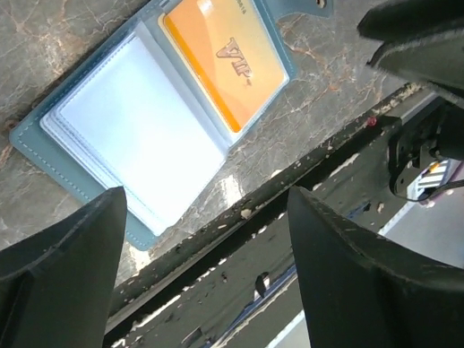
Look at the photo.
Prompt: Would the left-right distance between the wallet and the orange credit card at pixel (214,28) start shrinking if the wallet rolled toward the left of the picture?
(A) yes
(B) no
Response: (B)

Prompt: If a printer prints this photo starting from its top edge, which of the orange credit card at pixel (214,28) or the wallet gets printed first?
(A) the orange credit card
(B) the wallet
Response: (A)

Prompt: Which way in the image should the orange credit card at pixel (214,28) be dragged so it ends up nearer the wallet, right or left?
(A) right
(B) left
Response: (B)

